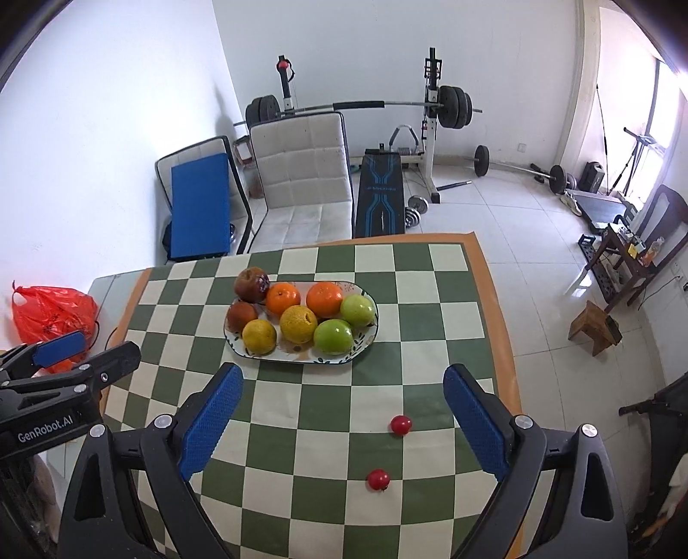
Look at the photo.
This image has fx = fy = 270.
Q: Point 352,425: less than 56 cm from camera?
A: Yes
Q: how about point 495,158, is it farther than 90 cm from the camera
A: Yes
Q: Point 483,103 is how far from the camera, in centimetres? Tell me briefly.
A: Approximately 156 cm.
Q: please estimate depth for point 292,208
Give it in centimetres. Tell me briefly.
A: Point 292,208 sits about 118 cm away.
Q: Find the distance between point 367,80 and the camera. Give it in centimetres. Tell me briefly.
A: Somewhere near 151 cm.
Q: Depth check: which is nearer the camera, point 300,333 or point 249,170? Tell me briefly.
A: Point 300,333, I think.
